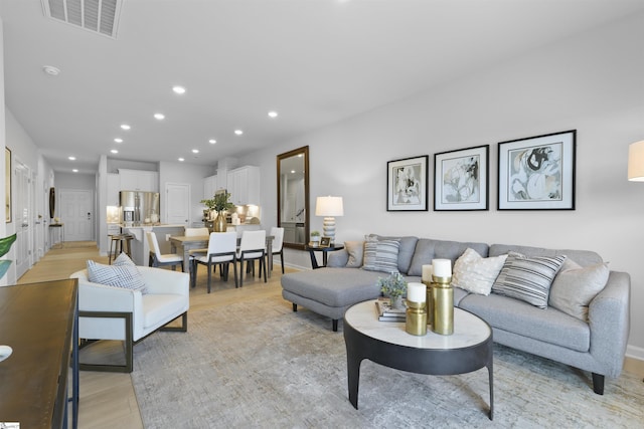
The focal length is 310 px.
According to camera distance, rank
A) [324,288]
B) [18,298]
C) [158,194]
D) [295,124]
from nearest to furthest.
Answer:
[18,298] → [324,288] → [295,124] → [158,194]

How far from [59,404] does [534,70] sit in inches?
159

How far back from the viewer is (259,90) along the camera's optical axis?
3.96 meters

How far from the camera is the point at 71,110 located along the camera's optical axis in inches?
181

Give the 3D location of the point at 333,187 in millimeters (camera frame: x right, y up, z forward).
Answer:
(203, 477, 5379)

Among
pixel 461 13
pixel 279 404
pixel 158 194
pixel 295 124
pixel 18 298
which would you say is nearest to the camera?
pixel 18 298

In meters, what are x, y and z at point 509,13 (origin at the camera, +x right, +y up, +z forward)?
(1.51, 1.62, 2.47)

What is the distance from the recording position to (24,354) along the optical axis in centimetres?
84

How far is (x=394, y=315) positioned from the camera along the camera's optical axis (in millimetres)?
2008

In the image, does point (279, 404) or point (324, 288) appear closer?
point (279, 404)

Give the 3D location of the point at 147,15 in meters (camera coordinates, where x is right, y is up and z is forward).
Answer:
(-1.38, 1.58, 2.43)

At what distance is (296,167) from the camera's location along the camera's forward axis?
623 cm

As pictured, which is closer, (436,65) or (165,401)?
(165,401)

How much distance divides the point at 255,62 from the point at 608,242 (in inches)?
146

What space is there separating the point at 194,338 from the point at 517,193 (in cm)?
348

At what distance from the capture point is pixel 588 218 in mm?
2730

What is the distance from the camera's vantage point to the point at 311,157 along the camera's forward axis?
19.2 feet

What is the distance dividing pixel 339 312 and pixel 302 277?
65 cm

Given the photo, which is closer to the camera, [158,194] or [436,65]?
[436,65]

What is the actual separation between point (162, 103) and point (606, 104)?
506 cm

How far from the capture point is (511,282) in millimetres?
2559

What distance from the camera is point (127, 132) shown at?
19.1ft

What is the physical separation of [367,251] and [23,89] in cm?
475
